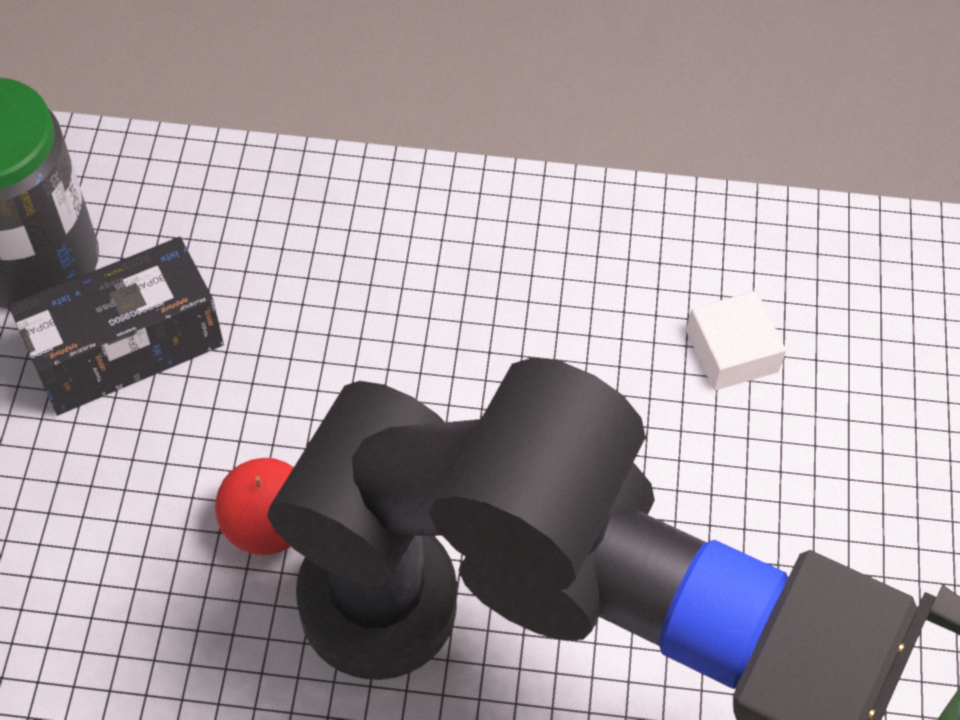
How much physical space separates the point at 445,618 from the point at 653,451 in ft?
0.620

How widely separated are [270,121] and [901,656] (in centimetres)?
164.4

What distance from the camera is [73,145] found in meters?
1.170

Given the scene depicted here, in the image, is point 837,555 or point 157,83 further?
point 157,83

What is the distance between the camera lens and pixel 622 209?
114.7 centimetres

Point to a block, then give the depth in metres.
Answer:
(735,340), 1.057 metres

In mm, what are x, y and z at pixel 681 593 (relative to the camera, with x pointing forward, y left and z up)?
(765, -96, -111)

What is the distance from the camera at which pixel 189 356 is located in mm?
1073

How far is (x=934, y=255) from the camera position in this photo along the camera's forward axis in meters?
1.130

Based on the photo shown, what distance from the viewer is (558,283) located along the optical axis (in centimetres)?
111.4

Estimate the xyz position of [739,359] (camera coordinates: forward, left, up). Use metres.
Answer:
(1.049, -0.169, 0.000)

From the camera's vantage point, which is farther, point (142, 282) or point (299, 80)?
point (299, 80)

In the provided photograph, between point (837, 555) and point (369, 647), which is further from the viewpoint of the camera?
point (837, 555)

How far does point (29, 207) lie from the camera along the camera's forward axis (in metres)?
1.002

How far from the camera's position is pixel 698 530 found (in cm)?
101.9

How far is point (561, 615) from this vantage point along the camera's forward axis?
0.792 m

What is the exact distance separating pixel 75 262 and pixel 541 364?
1.496 feet

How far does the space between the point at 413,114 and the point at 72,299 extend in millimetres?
1282
